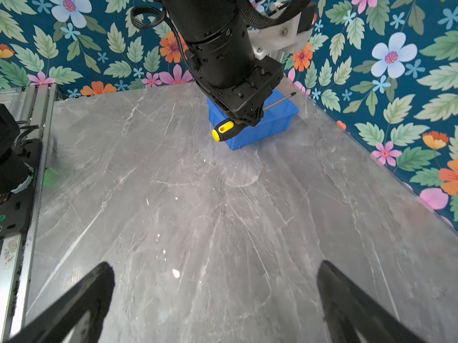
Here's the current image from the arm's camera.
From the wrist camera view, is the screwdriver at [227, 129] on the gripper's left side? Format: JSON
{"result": false}
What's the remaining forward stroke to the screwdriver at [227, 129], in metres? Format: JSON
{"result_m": 0.192}
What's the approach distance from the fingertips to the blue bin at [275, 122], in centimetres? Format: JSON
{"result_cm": 39.2}
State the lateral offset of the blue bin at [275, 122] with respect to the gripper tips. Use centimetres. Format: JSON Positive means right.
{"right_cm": 15.5}
